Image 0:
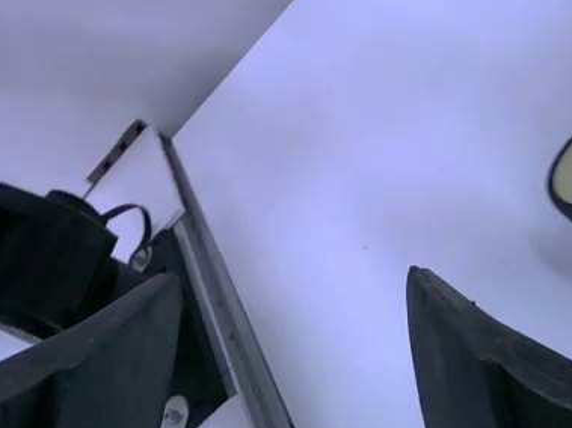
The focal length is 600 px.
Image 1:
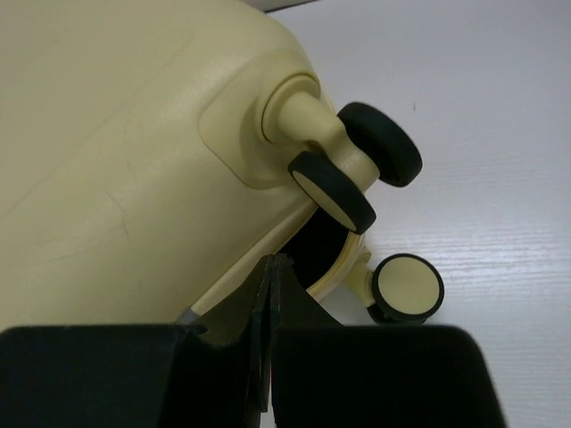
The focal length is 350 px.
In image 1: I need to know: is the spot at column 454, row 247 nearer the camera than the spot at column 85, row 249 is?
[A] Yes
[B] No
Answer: [B] No
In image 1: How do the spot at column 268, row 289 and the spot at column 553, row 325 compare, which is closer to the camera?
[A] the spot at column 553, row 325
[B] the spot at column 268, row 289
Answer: [B] the spot at column 268, row 289
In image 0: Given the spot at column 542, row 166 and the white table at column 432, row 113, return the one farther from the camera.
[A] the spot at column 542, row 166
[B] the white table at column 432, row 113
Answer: [B] the white table at column 432, row 113
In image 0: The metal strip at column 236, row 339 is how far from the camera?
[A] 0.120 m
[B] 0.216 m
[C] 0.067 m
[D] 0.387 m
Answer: [D] 0.387 m
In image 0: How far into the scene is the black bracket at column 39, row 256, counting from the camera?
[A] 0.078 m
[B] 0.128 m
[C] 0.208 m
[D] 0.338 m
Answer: [D] 0.338 m
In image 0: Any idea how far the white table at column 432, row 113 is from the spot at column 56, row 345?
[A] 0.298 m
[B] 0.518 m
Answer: [A] 0.298 m
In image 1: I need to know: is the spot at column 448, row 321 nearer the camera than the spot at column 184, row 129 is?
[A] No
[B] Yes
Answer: [A] No
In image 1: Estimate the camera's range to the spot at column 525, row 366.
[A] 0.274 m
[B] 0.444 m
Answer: [A] 0.274 m
